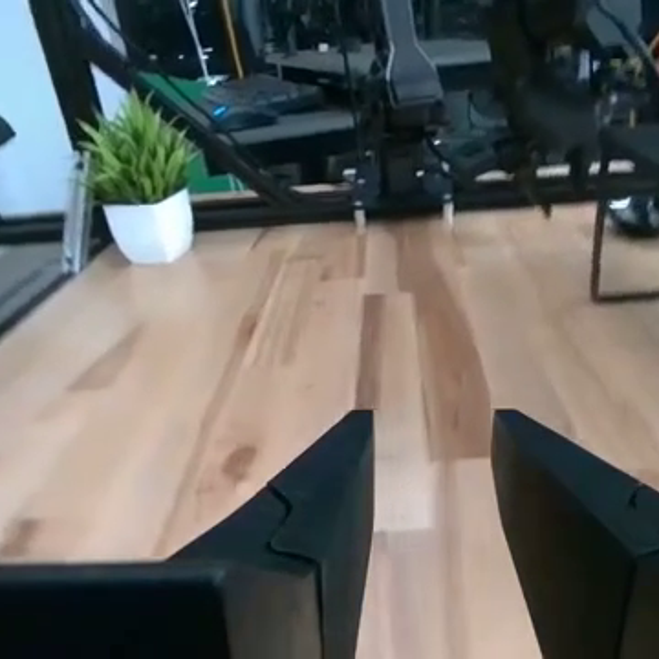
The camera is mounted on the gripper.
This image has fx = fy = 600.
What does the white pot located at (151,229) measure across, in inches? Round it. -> 3 in.
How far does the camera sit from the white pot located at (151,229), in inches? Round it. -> 24 in.
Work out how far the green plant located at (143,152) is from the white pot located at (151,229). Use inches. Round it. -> 3 in.
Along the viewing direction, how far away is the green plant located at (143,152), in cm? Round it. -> 58 cm.
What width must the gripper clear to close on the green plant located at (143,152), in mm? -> 100 mm.
